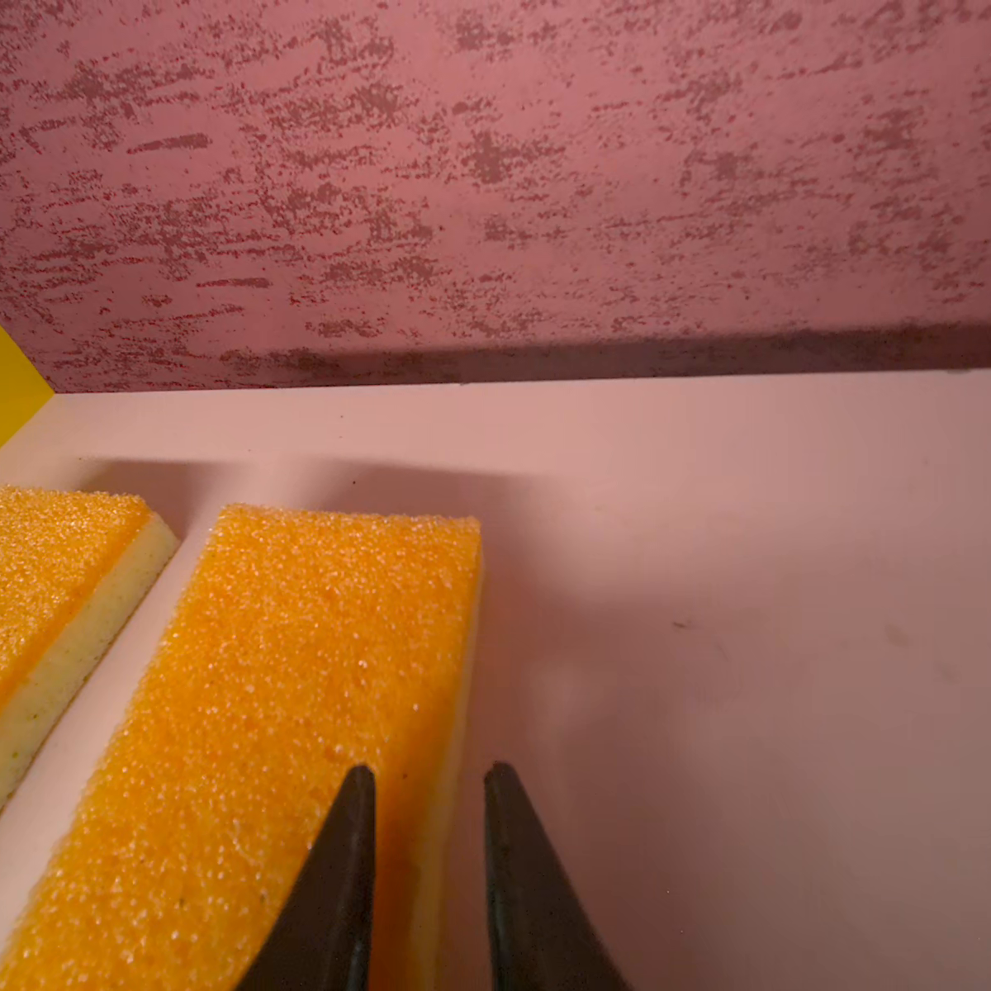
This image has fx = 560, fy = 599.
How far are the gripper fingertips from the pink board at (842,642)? Approx. 3.8 in
